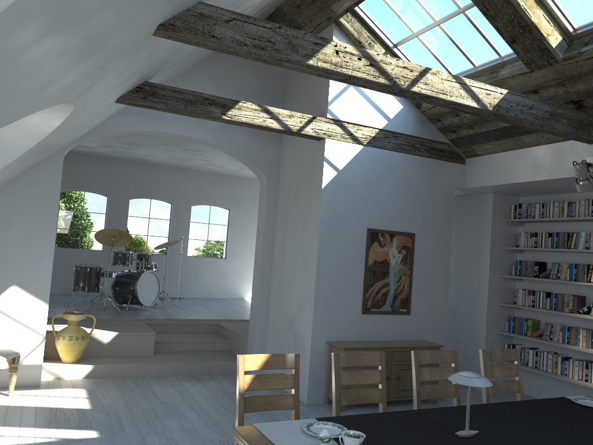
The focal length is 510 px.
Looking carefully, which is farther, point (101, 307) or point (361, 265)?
point (101, 307)

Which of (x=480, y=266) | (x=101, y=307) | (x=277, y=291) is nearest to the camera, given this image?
(x=277, y=291)

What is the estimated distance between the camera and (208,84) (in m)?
6.75

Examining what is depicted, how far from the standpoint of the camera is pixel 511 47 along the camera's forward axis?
16.5 ft

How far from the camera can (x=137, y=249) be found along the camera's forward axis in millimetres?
11404

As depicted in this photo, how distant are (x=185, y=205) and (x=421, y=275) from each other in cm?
670

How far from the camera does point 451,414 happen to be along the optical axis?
3.37 metres

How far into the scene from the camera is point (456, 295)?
7702 millimetres

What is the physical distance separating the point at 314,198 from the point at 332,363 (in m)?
2.73

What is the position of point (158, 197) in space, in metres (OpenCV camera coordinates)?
(-3.10, -0.55, 11.53)

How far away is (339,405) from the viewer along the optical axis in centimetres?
373

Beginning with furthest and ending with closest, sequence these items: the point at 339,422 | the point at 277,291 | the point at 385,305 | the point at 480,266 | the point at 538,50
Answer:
1. the point at 480,266
2. the point at 277,291
3. the point at 385,305
4. the point at 538,50
5. the point at 339,422

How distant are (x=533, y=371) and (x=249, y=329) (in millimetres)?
3935

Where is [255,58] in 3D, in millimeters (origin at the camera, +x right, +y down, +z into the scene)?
(-299, -1186, 3710)

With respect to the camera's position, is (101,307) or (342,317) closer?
(342,317)

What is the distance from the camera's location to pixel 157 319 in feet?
26.8

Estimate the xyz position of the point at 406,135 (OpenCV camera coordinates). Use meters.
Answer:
(1.41, -1.12, 6.61)

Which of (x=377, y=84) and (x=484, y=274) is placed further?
(x=484, y=274)

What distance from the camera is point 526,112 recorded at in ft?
15.6

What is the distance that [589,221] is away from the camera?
21.1ft

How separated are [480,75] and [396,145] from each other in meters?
1.28

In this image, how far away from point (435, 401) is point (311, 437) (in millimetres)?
4043

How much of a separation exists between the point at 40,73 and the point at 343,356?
8.92 feet
